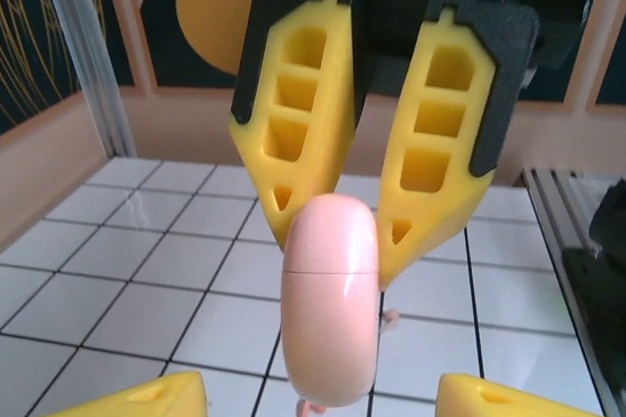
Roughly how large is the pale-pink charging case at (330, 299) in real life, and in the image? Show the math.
Real span ≈ 4.7 cm
Edge pixels: (330, 194), (330, 406)
Span in pixels = 406 - 194 = 212 px
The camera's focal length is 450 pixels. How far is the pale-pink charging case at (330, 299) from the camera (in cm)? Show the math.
Distance = focal length × real span / span in pixels = 450 × 4.7 / 212 = 10.0 cm
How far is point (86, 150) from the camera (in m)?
0.798
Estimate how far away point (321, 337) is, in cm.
9.1
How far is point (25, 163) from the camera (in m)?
0.672
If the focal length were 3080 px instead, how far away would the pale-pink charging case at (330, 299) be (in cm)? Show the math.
Distance = focal length × real span / span in pixels = 3080 × 4.7 / 212 = 68.3 cm
